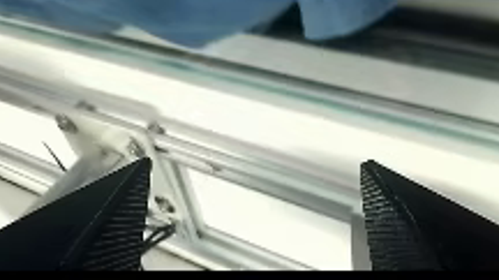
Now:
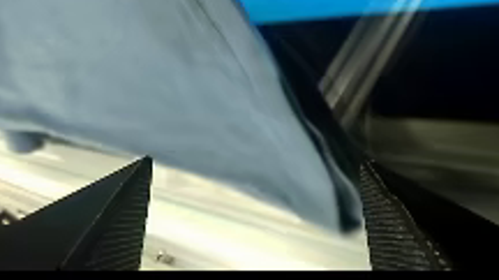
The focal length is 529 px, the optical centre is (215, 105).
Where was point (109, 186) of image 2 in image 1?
on the gripper
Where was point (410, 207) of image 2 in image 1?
on the gripper
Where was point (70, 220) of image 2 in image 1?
on the gripper
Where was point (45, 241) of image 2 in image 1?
on the gripper
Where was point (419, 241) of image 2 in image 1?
on the gripper
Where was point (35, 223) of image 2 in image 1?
on the gripper
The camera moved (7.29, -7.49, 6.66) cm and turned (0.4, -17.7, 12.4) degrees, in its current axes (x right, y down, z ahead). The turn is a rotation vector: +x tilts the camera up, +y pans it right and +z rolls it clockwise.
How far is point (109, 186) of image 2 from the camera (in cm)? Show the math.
Same point in image 1: it moves with the camera, so can't triangulate
Depth ≈ 14.9 cm
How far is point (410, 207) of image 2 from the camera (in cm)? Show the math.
Same point in image 1: it moves with the camera, so can't triangulate
Depth ≈ 13.8 cm
